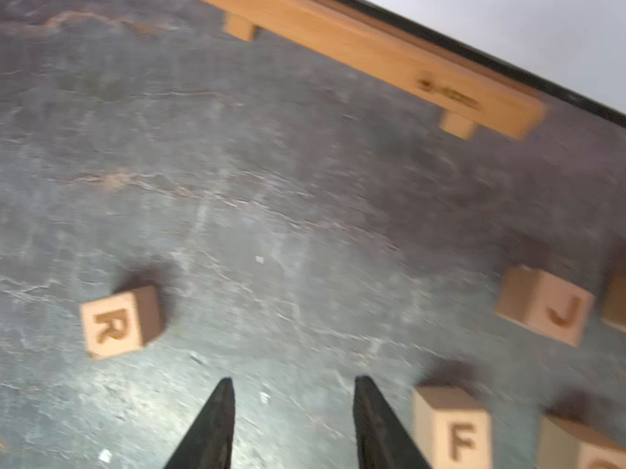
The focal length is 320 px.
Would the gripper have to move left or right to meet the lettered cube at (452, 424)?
right
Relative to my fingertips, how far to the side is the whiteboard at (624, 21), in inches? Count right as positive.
+5.4
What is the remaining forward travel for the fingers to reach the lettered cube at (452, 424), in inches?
1.7
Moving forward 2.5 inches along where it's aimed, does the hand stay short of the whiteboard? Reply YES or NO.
YES
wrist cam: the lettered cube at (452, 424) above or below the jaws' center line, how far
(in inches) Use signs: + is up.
-3.1
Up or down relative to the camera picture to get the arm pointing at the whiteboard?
up
